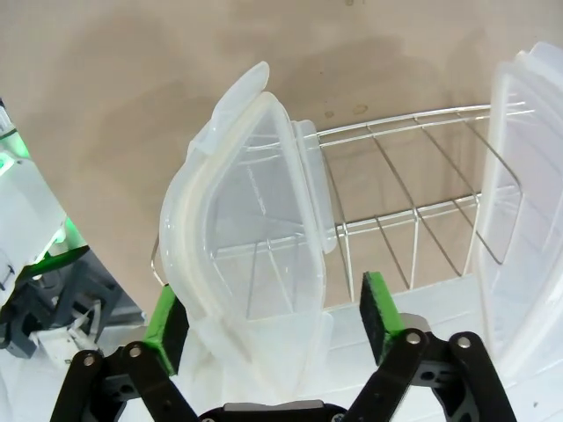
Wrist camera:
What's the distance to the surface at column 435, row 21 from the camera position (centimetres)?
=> Maybe 17.5 cm.
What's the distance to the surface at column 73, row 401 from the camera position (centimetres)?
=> Maybe 6.8 cm.
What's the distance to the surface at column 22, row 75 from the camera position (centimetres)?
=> Maybe 18.1 cm.
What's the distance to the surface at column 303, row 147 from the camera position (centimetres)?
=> Maybe 23.3 cm.
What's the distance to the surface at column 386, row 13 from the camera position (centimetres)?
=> Maybe 17.5 cm.
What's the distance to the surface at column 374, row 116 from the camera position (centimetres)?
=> Maybe 22.2 cm.
